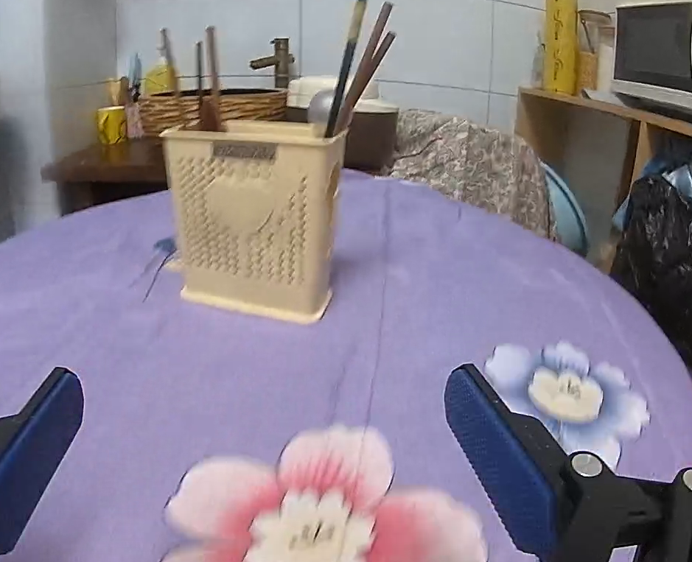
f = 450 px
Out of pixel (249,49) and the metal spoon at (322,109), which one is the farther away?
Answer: Pixel (249,49), it's more distant.
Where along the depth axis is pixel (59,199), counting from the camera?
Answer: Roughly 96.8 centimetres.
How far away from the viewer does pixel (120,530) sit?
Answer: It's roughly 18.6 centimetres from the lens.
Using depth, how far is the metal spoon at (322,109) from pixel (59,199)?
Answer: 94.4 centimetres or so.
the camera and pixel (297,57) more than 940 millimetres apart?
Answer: Yes
